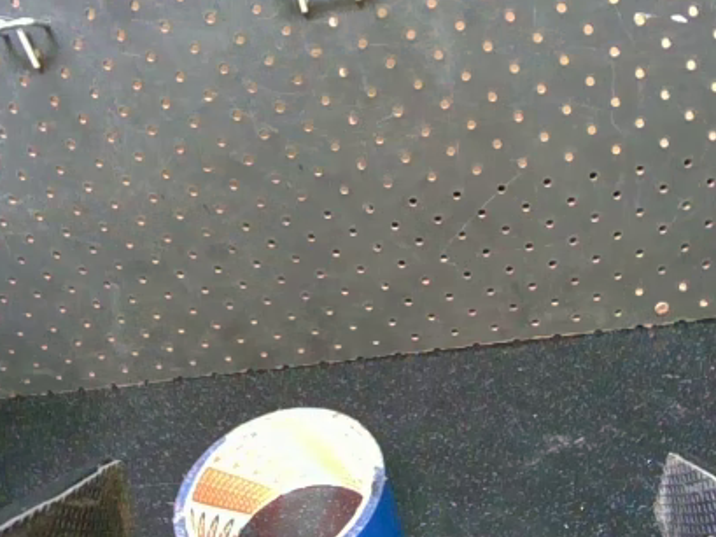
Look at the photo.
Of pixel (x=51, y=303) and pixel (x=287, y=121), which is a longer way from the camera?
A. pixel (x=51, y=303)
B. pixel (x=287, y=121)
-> A
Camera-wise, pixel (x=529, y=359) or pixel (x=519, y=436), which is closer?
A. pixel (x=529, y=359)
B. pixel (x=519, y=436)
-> B
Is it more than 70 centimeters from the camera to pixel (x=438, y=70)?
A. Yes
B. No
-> B
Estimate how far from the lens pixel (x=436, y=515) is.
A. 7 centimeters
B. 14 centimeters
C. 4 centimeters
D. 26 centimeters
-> D
